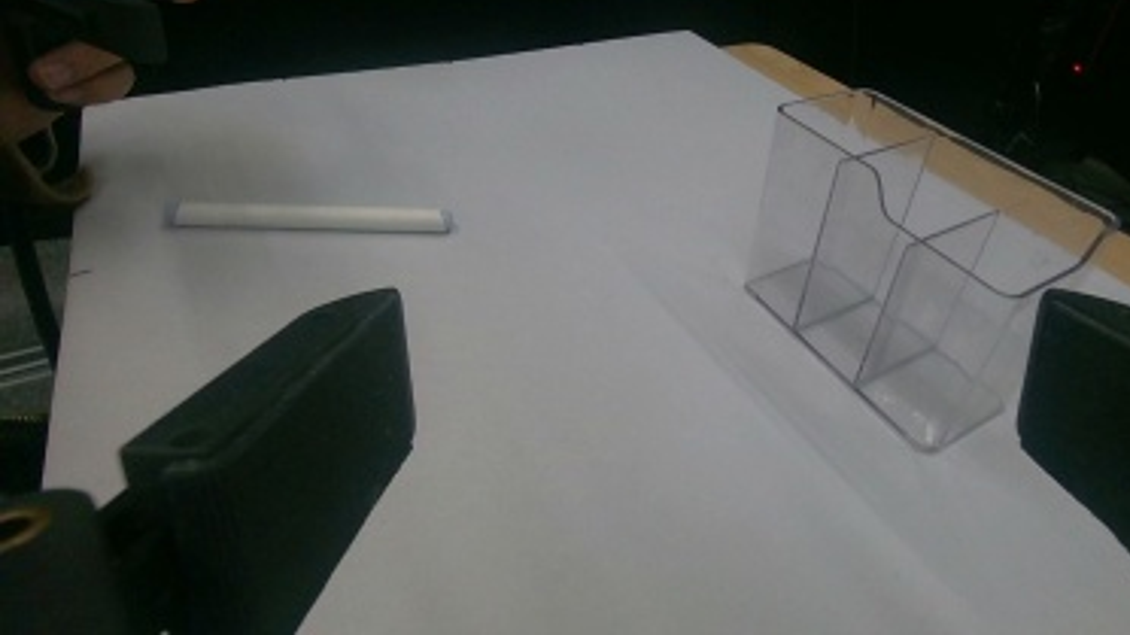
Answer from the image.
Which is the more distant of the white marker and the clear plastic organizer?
It would be the white marker.
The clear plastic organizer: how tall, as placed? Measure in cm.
It stands 10.1 centimetres high.
